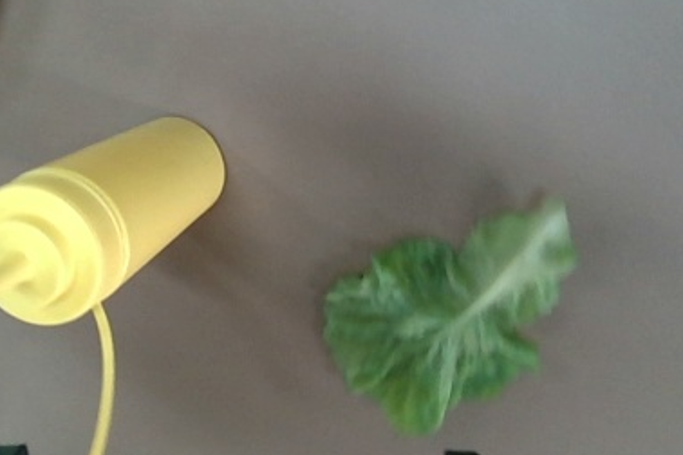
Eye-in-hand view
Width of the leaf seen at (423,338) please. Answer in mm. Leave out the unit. 102
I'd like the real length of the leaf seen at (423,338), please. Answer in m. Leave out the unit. 0.156
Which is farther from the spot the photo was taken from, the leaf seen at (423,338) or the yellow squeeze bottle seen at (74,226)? leaf
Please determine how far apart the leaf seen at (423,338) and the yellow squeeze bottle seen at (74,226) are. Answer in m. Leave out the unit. 0.227
